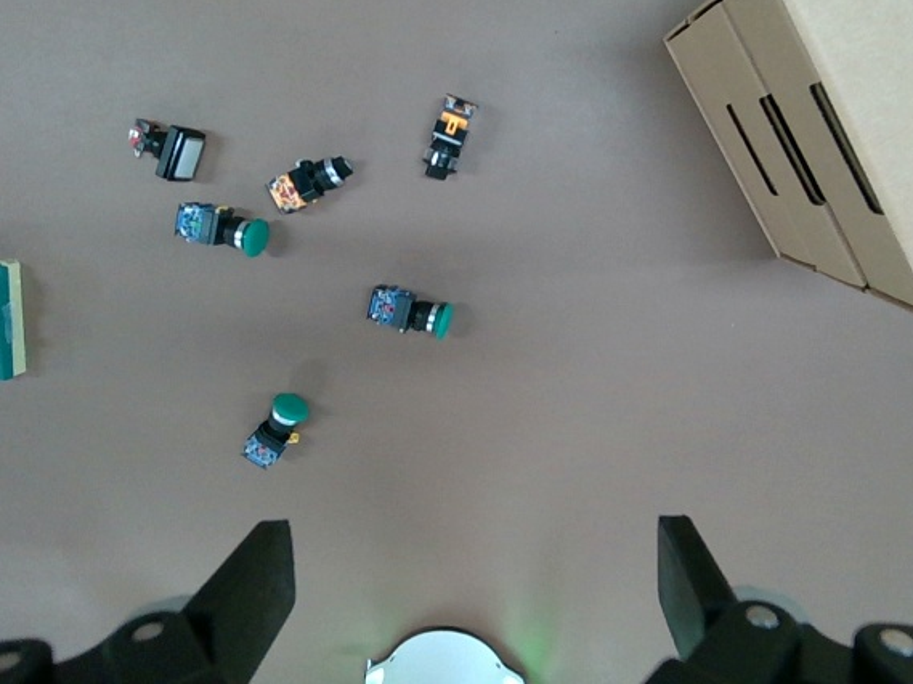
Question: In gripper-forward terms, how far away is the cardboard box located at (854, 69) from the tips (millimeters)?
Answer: 197 mm in the pointing direction.

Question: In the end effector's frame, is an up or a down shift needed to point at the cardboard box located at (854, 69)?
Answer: Move the gripper up.

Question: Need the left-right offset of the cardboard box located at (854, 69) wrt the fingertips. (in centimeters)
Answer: Approximately 20.0 cm to the right.

